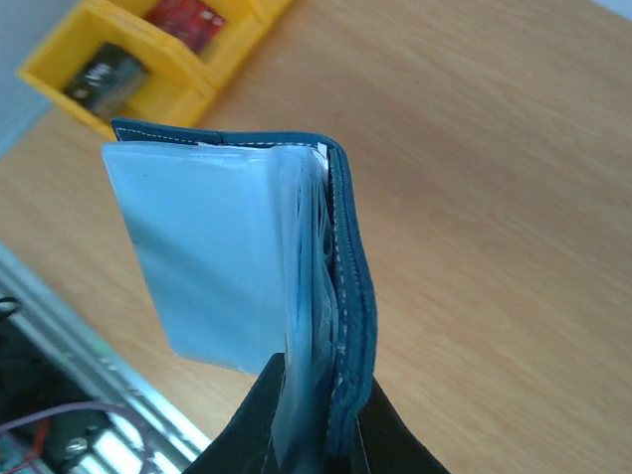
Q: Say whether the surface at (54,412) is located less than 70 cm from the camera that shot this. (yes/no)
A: yes
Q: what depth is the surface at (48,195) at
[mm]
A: 471 mm
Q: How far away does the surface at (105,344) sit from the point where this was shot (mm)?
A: 425 mm
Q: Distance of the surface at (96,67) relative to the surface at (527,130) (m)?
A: 0.529 m
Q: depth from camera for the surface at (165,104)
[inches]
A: 19.3 in
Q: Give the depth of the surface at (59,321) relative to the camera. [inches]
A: 17.1 in
